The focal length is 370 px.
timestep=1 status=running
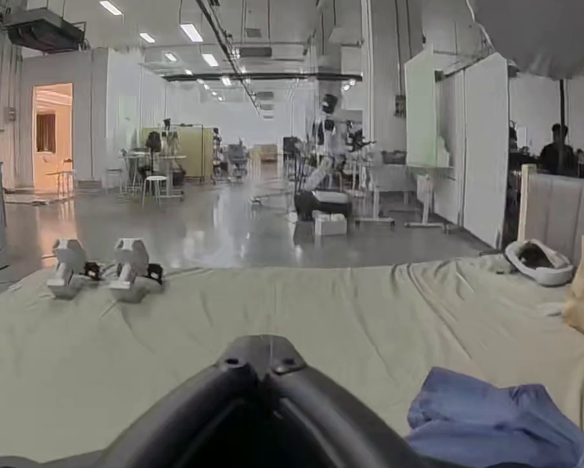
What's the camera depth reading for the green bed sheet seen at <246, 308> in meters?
1.03

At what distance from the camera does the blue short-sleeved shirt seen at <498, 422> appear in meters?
0.53

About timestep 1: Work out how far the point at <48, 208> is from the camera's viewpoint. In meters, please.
4.95

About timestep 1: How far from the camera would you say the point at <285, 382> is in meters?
0.09

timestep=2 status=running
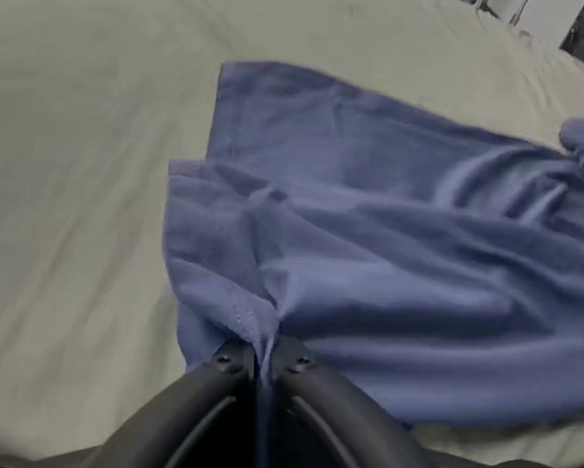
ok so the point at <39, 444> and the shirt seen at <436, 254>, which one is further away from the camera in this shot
shirt seen at <436, 254>

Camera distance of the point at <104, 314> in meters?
0.16

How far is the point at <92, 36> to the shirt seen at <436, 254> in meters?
0.35

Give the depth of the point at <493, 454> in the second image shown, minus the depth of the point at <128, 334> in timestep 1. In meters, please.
-0.66

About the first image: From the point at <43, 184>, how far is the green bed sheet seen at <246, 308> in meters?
7.29

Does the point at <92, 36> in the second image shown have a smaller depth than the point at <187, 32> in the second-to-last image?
yes

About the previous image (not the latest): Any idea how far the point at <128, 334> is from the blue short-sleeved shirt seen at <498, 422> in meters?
0.81

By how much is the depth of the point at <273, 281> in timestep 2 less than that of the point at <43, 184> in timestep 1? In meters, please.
6.15

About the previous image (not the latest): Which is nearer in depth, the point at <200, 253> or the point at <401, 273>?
point at <401, 273>

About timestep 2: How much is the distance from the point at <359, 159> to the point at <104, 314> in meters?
0.19

